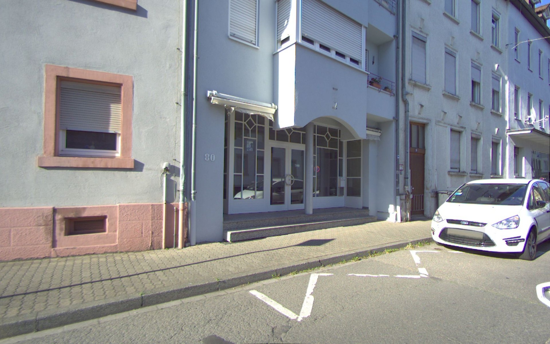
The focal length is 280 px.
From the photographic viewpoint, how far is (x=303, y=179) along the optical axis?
31.1ft

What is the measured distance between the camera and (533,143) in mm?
18559

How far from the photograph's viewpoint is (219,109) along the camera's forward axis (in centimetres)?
636

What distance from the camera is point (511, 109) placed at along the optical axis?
16.3m

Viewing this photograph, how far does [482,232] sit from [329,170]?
6374 mm

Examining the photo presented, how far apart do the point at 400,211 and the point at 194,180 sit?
7518 millimetres

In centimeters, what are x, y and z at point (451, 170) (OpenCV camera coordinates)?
(751, -16, 1219)

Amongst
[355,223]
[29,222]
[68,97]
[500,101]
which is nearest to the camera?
[29,222]

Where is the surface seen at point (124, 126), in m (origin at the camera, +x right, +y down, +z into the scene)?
(-2.94, -0.88, 5.43)

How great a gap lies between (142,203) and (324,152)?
307 inches

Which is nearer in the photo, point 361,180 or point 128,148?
point 128,148

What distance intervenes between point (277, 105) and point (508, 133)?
15.9 m

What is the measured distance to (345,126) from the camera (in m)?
8.19

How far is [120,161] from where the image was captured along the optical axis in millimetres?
5332

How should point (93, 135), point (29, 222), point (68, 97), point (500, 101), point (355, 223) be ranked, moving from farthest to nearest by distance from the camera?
1. point (500, 101)
2. point (355, 223)
3. point (93, 135)
4. point (68, 97)
5. point (29, 222)

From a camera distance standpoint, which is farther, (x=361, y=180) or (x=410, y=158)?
(x=410, y=158)

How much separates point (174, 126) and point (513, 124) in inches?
755

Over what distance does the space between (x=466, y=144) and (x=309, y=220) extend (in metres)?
9.79

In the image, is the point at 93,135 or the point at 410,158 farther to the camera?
the point at 410,158

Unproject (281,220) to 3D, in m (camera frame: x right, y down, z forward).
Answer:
(0.11, 1.18, 7.49)

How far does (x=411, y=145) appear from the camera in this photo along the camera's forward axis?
1084cm

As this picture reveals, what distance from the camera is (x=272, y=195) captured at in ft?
44.7

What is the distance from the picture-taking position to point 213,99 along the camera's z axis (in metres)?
6.11
